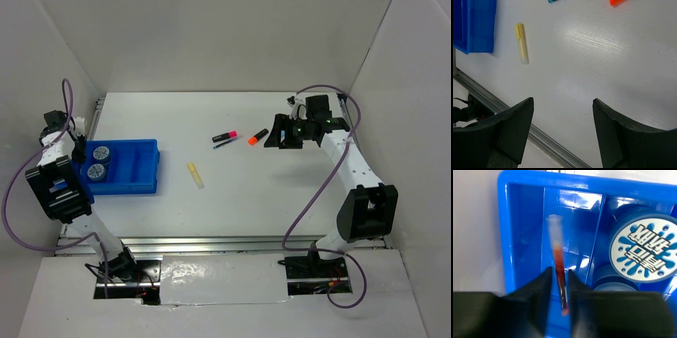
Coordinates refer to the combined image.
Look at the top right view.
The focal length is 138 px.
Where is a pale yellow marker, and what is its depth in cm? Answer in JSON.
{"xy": [521, 43], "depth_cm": 40.3}
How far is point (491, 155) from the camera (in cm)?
6.9
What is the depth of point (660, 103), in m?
0.26
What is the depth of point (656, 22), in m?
0.24
